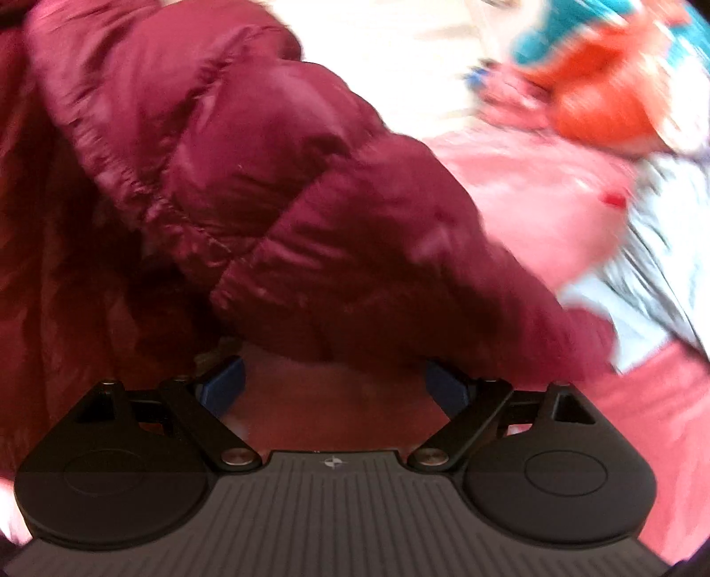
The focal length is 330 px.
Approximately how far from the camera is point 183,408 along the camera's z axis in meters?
0.073

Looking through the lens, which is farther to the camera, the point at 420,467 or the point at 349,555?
the point at 420,467

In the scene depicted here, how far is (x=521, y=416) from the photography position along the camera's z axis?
8.2 cm

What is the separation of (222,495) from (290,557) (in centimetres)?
1.7

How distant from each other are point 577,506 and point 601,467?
0.044 ft

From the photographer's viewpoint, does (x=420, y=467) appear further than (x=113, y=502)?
Yes

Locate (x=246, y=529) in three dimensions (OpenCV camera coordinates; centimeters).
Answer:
(-1.6, 3.6, 3.9)

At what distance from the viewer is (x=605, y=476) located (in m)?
0.041

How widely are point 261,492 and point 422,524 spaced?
2.7 cm

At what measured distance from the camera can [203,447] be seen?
0.059 metres

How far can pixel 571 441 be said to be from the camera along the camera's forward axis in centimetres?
5.4

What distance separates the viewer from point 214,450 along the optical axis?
0.058 m

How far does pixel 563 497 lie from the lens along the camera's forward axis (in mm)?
40

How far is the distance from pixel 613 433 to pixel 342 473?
62 mm

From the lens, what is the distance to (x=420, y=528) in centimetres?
4.0

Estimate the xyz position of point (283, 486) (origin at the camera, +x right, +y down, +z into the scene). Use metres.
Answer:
(-0.012, 0.034, 0.049)

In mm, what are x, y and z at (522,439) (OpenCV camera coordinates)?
(37, 32, 58)

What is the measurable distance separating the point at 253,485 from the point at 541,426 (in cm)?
6.2

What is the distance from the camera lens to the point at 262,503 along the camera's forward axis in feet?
0.147

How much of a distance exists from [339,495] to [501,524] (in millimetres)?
28
